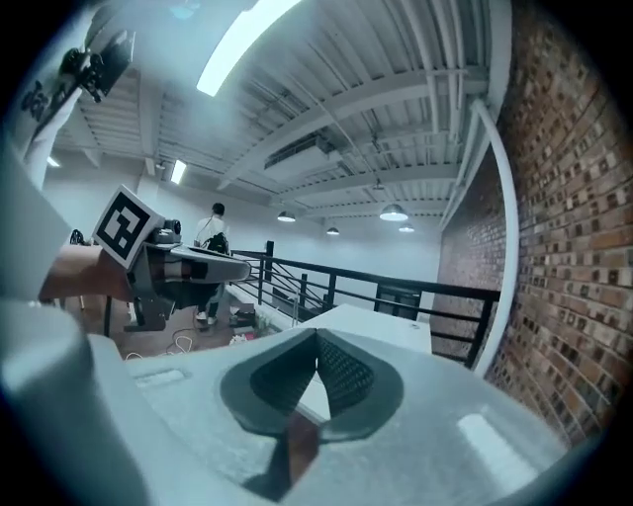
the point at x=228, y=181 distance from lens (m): 3.226
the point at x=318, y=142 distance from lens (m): 1.935
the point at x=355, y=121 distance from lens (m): 1.637
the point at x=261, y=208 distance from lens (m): 4.913
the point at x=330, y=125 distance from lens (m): 1.779
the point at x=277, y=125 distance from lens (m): 1.818
